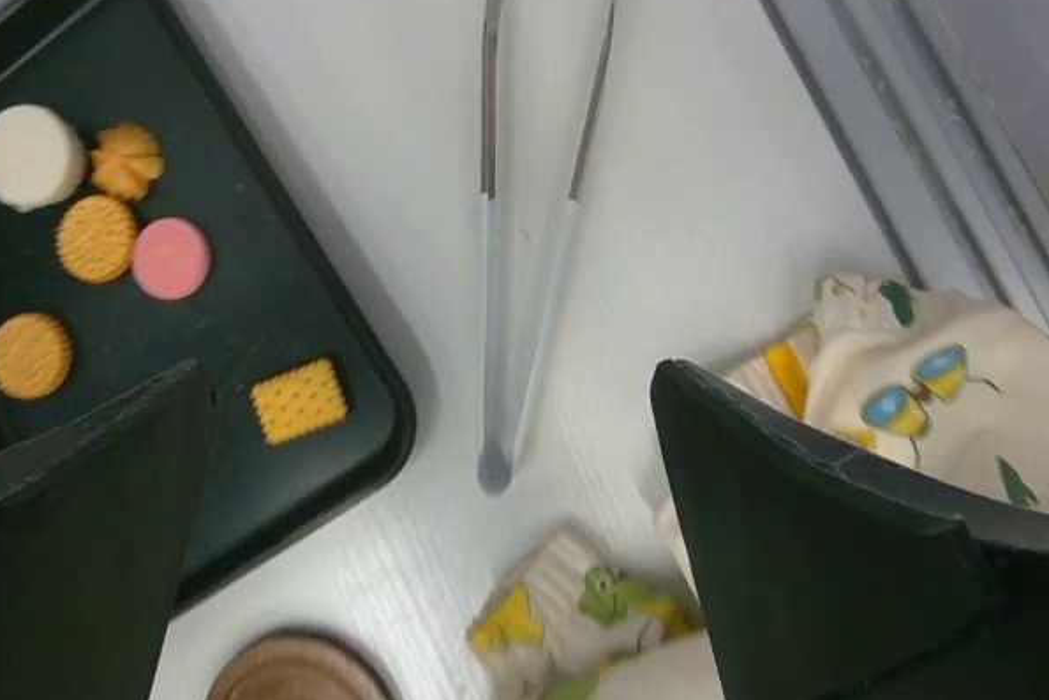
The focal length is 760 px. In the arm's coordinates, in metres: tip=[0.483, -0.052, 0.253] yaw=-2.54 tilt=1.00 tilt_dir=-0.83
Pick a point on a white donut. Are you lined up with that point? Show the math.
White donut: at (30, 154)
Where the gripper would land if it went straight down: (535, 366)
Gap right in the picture ≈ -0.272 m
Gap up in the picture ≈ 0.115 m
Picture right, in the arm's axes = (cos(yaw), sin(yaw)) = (cos(-2.54), sin(-2.54)) = (-0.824, -0.566)
Picture up, in the arm's axes = (-sin(yaw), cos(yaw)) = (0.566, -0.824)
Move = gap right × picture right + gap up × picture up = -0.272 × (-0.824, -0.566) + 0.115 × (0.566, -0.824) = (0.289, 0.059) m
Goal = tip + move = (0.483, -0.052) + (0.289, 0.059) = (0.772, 0.007) m
Distance to move = √(0.289² + 0.059²) = 0.295 m
Lined up (within 0.02 m)? 0.295 ≥ 0.02, so no
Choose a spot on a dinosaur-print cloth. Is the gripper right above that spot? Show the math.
Dinosaur-print cloth: at (572, 619)
Where the gripper would land if it went straight down: (535, 366)
Gap right in the picture ≈ 0.017 m
Gap up in the picture ≈ -0.113 m
Picture right, in the arm's axes = (cos(yaw), sin(yaw)) = (cos(-2.54), sin(-2.54)) = (-0.824, -0.566)
Picture up, in the arm's axes = (-sin(yaw), cos(yaw)) = (0.566, -0.824)
Move = gap right × picture right + gap up × picture up = 0.017 × (-0.824, -0.566) + (-0.113) × (0.566, -0.824) = (-0.078, 0.083) m
Goal = tip + move = (0.483, -0.052) + (-0.078, 0.083) = (0.405, 0.031) m
Distance to move = √((-0.078)² + 0.083²) = 0.114 m
Lined up (within 0.02 m)? 0.114 ≥ 0.02, so no
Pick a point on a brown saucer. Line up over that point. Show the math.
Brown saucer: at (297, 672)
Where the gripper would land if it went straight down: (535, 366)
Gap right in the picture ≈ -0.125 m
Gap up in the picture ≈ -0.157 m
Picture right, in the arm's axes = (cos(yaw), sin(yaw)) = (cos(-2.54), sin(-2.54)) = (-0.824, -0.566)
Picture up, in the arm's axes = (-sin(yaw), cos(yaw)) = (0.566, -0.824)
Move = gap right × picture right + gap up × picture up = -0.125 × (-0.824, -0.566) + (-0.157) × (0.566, -0.824) = (0.014, 0.200) m
Goal = tip + move = (0.483, -0.052) + (0.014, 0.200) = (0.497, 0.148) m
Distance to move = √(0.014² + 0.200²) = 0.200 m
Lined up to begin with (within 0.02 m)? 0.200 ≥ 0.02, so no
